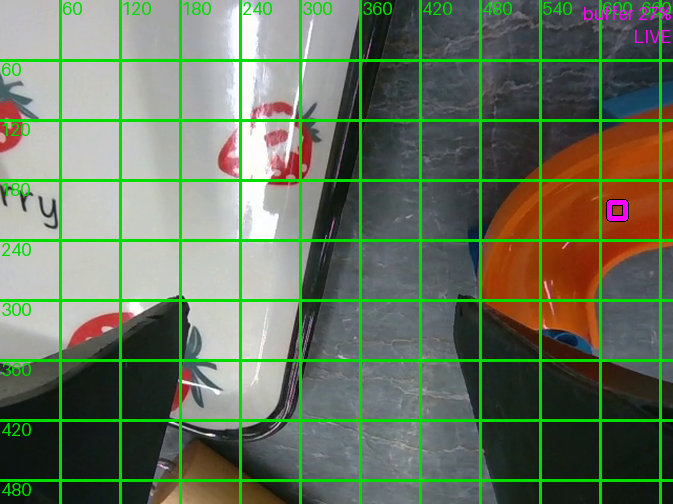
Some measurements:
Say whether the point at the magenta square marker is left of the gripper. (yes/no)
No.
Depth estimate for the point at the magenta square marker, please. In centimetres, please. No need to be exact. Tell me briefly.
That's 12 centimeters.
